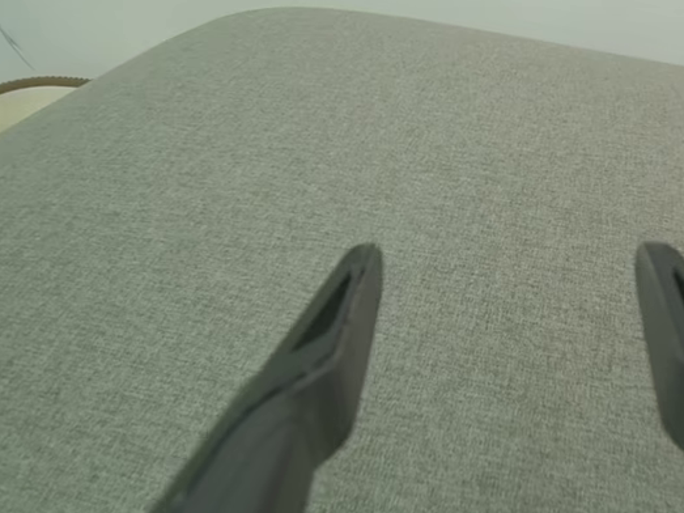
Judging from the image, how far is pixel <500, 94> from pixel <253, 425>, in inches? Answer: 12.0 inches
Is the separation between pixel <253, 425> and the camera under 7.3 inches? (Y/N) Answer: Y
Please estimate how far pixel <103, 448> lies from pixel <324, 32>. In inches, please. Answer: 12.6 inches
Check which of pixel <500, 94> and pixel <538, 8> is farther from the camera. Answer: pixel <538, 8>
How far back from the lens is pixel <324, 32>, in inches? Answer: 17.2 inches
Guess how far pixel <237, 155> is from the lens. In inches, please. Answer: 12.1 inches
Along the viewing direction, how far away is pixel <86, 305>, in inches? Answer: 9.5 inches
